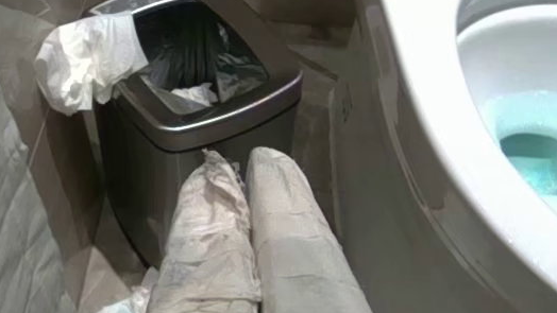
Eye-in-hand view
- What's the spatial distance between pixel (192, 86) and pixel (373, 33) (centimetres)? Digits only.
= 31.5
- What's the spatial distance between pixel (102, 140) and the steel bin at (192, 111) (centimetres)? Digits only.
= 14.0
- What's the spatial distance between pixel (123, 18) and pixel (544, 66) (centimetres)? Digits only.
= 41.7
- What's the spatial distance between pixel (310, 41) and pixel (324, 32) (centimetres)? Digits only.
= 3.7
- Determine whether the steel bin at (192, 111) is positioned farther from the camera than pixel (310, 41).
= No
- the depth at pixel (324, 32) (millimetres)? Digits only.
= 1244
